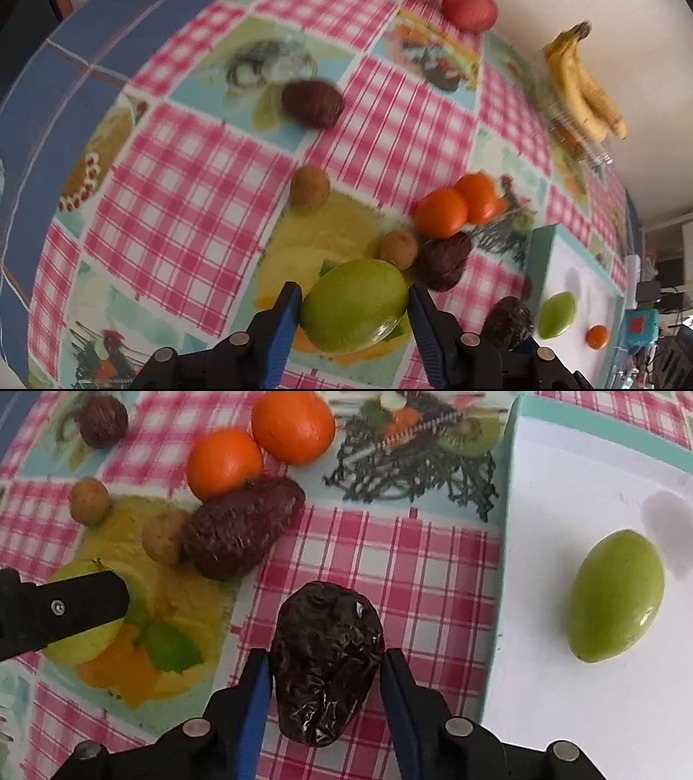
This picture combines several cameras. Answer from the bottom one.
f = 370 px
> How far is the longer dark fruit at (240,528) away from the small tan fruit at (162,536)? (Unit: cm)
4.1 cm
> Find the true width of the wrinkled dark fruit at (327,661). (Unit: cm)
3.5 cm
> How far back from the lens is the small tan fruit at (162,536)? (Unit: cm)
14.9 cm
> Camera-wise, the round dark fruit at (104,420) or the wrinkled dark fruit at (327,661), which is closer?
The wrinkled dark fruit
